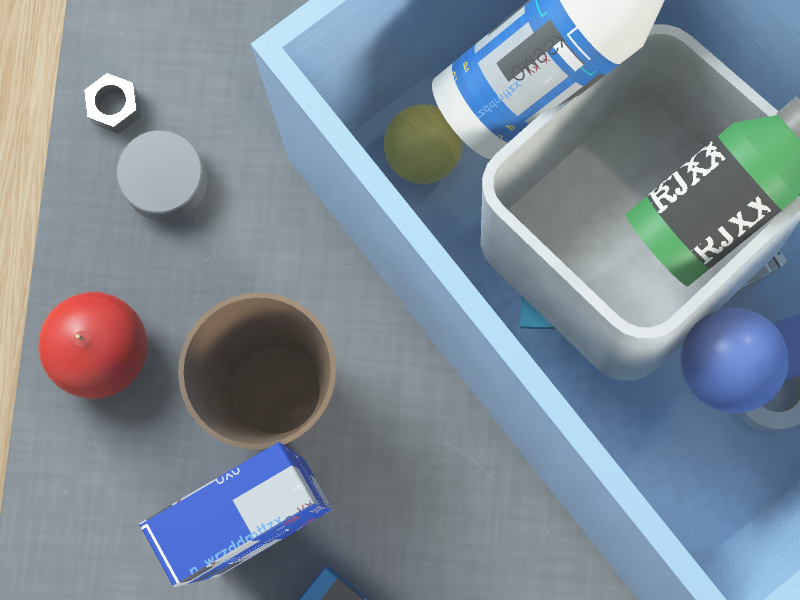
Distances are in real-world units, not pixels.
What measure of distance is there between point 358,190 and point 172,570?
21.6 cm

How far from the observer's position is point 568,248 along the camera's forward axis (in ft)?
2.598

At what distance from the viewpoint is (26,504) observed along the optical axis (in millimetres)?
870

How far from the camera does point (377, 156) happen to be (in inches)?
35.54

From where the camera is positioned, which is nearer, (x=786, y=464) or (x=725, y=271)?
(x=725, y=271)

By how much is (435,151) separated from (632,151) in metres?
0.125

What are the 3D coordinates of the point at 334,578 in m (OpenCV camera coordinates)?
(-0.040, 0.169, 0.825)

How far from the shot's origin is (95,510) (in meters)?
0.869

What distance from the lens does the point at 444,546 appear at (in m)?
0.863

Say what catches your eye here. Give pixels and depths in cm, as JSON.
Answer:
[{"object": "nut", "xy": [103, 91], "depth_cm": 90.5}, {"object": "cylinder", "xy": [161, 175], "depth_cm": 88.0}]

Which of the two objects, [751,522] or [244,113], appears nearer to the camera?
[751,522]

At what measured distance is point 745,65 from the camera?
834 millimetres

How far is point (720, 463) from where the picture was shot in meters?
0.867

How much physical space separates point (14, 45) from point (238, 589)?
103.1cm

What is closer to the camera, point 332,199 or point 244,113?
point 332,199

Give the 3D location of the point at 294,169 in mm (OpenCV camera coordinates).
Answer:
(-70, -87, 905)

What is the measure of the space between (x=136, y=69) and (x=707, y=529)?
0.481 metres

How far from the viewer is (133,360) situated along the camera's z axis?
0.840 meters
